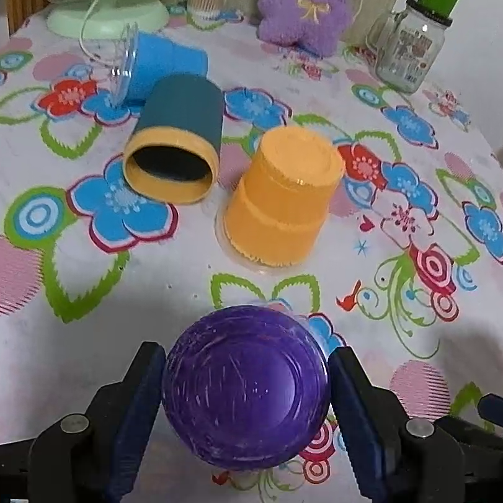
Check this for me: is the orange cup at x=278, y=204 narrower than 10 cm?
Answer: yes
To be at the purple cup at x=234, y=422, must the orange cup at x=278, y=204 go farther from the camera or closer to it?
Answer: closer
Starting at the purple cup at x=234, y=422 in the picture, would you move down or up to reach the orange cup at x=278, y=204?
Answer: up
